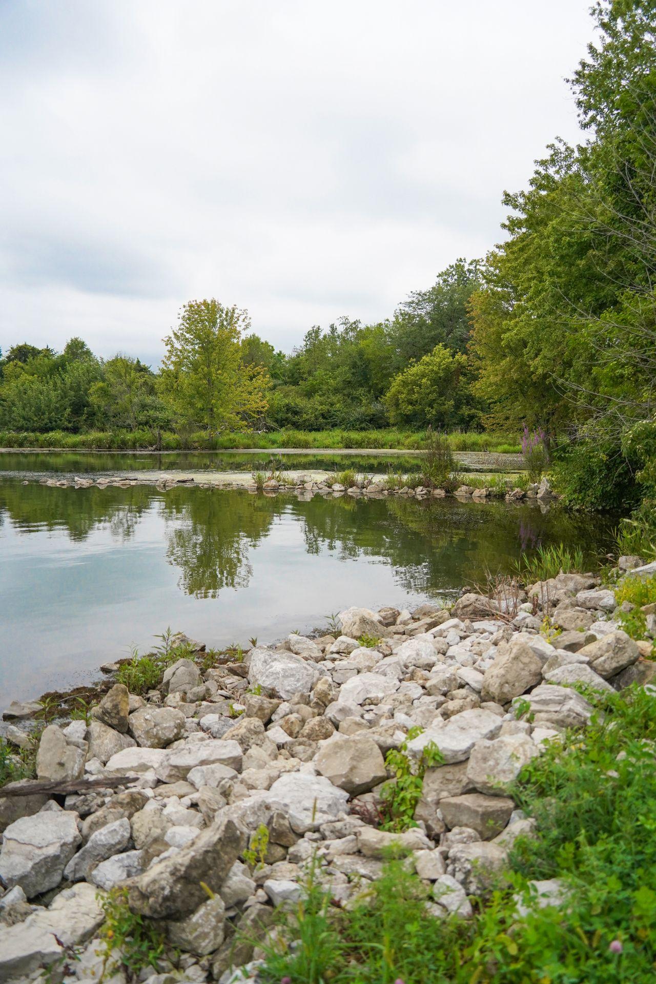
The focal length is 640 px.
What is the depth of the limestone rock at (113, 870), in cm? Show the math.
Edge pixels: (90, 879), (142, 851)
Physical size ≈ 25.9 cm
Apparent size = √((142 - 90)² + (879 - 851)²) = 59 px
Depth = focal length × physical size / apparent size = 640 × 25.9 / 59 = 280.9 cm
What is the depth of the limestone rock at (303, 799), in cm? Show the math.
Edge pixels: (288, 773), (332, 820)
Physical size ≈ 30.8 cm
Apparent size = √((332 - 288)² + (820 - 773)²) = 64 px
Depth = focal length × physical size / apparent size = 640 × 30.8 / 64 = 308.0 cm
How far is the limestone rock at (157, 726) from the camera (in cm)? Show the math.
Edge pixels: (128, 726), (185, 726)
Physical size ≈ 38.0 cm
Apparent size = 185 - 128 = 57 px
Depth = focal length × physical size / apparent size = 640 × 38.0 / 57 = 426.7 cm
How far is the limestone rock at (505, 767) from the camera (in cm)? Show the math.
Edge pixels: (470, 754), (539, 754)
Physical size ≈ 31.0 cm
Apparent size = 539 - 470 = 69 px
Depth = focal length × physical size / apparent size = 640 × 31.0 / 69 = 287.5 cm
